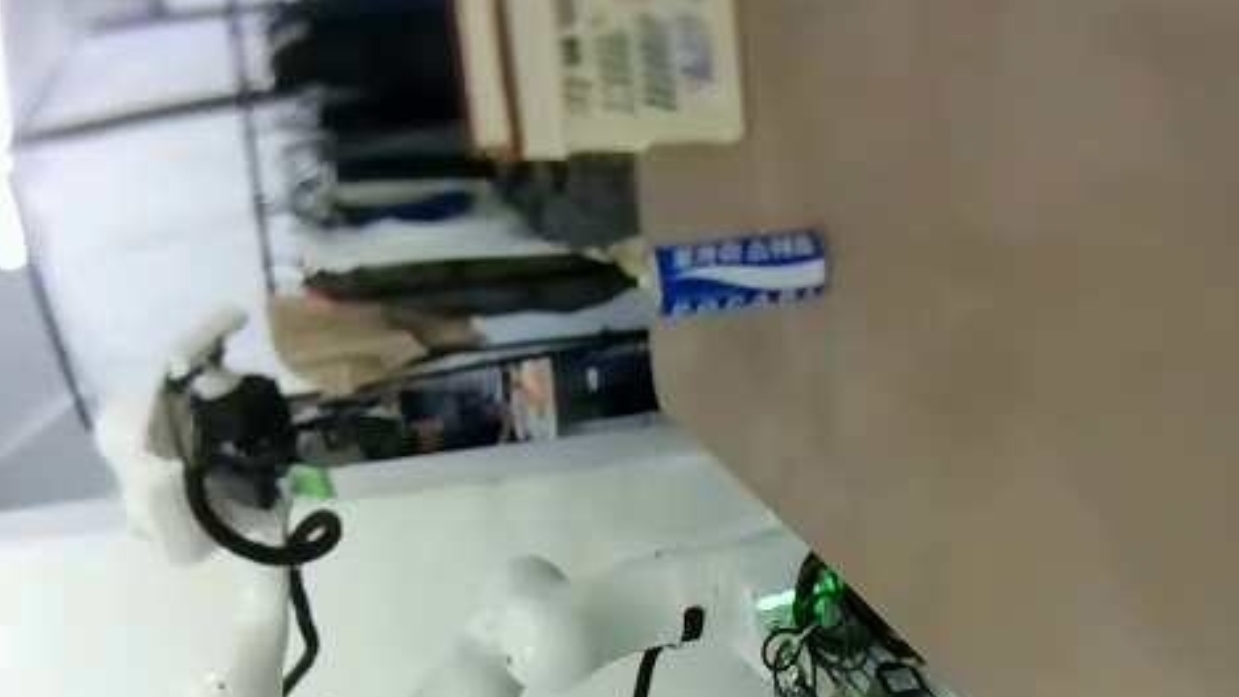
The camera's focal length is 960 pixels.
[INFO] the blue can real width (m): 0.05
[INFO] the blue can camera distance (m): 0.66
